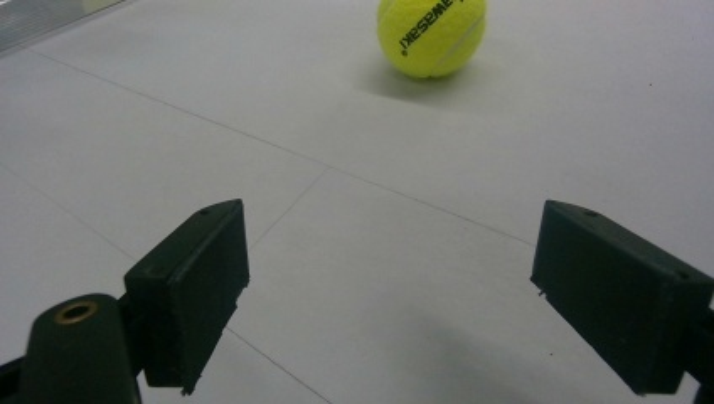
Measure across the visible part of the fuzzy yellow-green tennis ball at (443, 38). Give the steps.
Actual size ≈ 5.9 cm
Opposite edges: (379, 38), (480, 38)
Size in the image = 480 − 379 = 101 px
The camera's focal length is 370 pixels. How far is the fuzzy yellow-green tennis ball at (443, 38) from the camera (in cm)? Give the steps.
Distance from the camera = focal length × actual size / size in the image = 370 × 5.9 / 101 = 21.6 cm
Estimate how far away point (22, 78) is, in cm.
29.6
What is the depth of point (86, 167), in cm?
21.3
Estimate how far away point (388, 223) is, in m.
0.167
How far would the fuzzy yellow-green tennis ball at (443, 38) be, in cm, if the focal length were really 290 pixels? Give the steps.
Distance from the camera = focal length × actual size / size in the image = 290 × 5.9 / 101 = 16.9 cm
